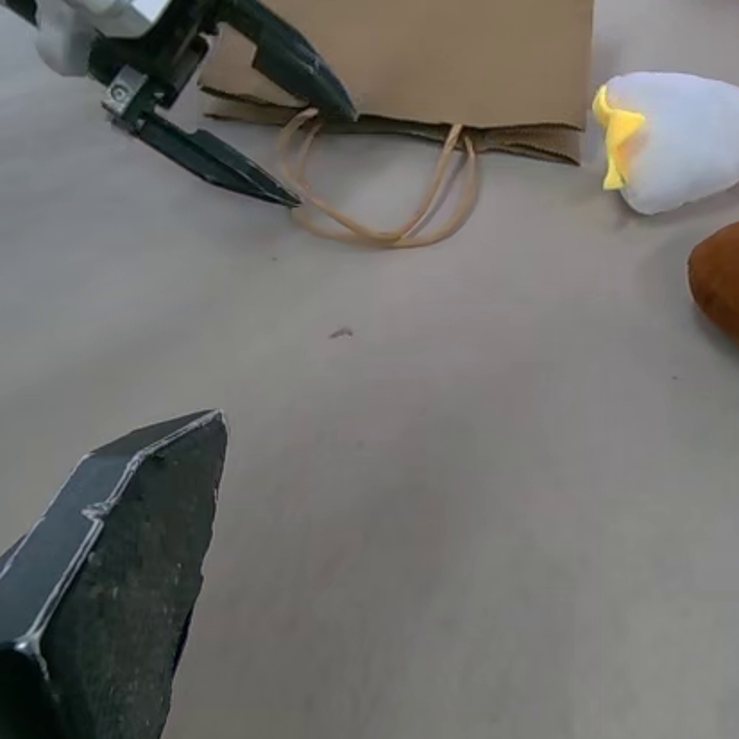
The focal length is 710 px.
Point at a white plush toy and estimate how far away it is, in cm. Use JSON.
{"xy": [686, 136], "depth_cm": 31.8}
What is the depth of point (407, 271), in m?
0.291
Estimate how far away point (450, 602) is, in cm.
19.6
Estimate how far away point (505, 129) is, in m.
0.361
